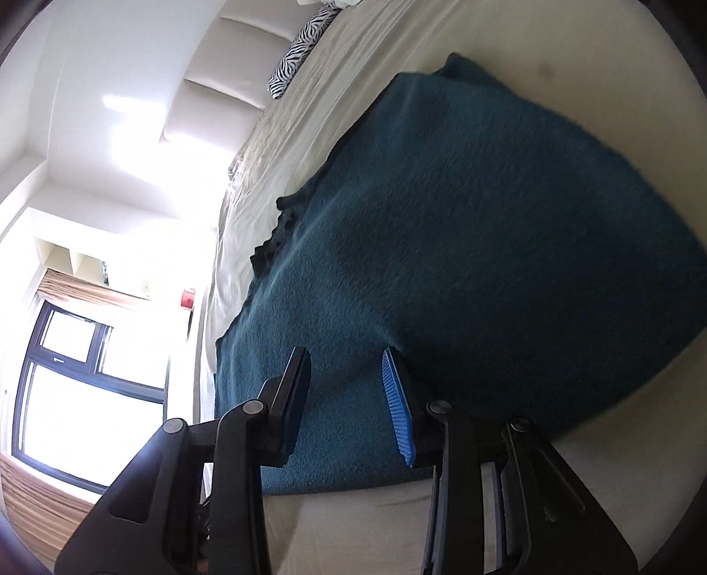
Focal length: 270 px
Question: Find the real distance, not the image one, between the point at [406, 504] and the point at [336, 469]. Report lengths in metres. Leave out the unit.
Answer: 0.055

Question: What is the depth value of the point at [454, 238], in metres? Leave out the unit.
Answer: 0.120

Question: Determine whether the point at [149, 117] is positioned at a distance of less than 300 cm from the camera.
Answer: Yes

